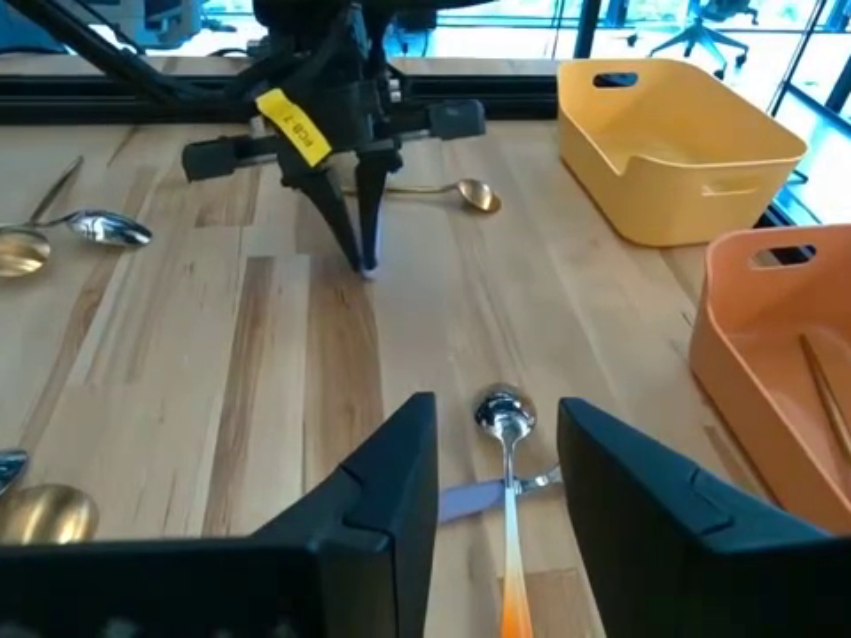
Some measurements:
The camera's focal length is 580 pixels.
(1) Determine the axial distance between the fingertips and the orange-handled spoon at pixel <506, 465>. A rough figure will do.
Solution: 6 inches
